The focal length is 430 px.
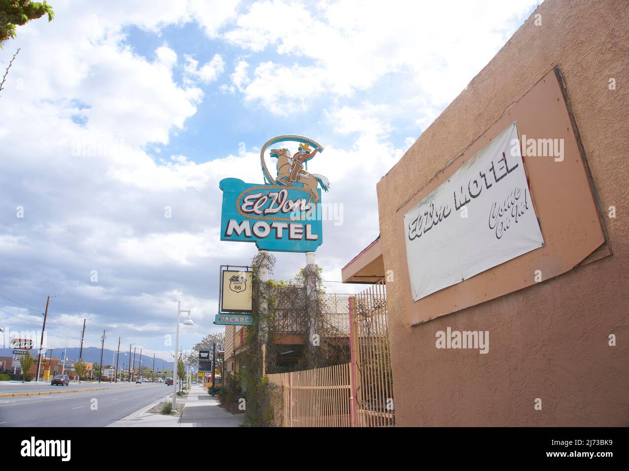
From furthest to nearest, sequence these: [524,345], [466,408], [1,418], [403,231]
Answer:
[1,418] → [403,231] → [466,408] → [524,345]

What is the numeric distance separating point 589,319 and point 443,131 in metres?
3.07

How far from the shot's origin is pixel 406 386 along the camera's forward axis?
599 cm

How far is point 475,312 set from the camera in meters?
4.58

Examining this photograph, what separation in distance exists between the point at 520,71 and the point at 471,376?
314 cm

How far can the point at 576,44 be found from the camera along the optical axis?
11.7ft

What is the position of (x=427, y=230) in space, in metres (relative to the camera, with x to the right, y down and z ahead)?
(1.49, -0.06, 5.65)

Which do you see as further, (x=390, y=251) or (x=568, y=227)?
(x=390, y=251)

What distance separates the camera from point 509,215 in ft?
13.6

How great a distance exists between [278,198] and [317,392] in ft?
34.2

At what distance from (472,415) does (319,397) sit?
5040 mm

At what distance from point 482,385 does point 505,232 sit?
1.56 metres

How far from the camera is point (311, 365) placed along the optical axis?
15.6m

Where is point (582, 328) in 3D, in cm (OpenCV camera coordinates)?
(204, 71, 327)

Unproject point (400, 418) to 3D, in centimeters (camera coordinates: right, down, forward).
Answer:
(120, 257, 606)

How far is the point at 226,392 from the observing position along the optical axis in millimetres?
25088

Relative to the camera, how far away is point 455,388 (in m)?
4.83

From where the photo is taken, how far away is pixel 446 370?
503cm

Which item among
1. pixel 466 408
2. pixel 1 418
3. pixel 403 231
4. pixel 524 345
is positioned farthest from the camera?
pixel 1 418

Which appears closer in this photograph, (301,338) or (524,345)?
(524,345)

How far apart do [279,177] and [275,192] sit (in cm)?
75

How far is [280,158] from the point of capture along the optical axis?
18914 millimetres

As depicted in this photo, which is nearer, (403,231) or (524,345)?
(524,345)
